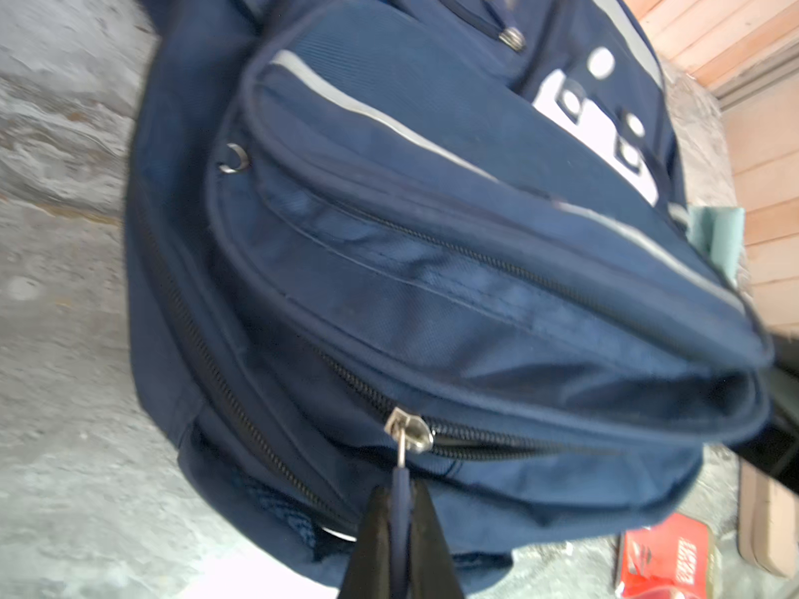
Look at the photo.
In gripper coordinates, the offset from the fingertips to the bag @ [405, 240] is 4 millimeters to the right, 54 millimeters up and 55 millimeters forward.
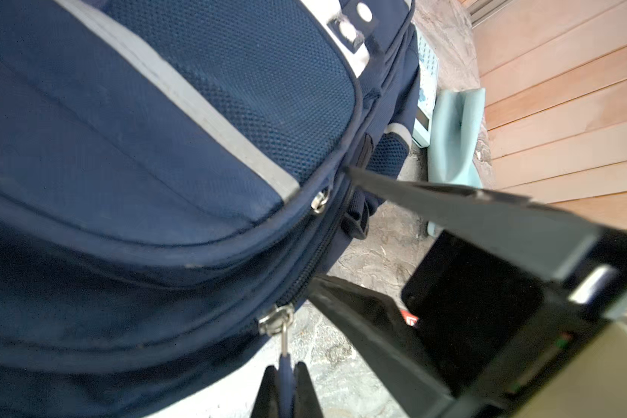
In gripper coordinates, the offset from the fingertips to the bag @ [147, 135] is 42 millimeters to the left, 77 millimeters up and 23 millimeters forward.
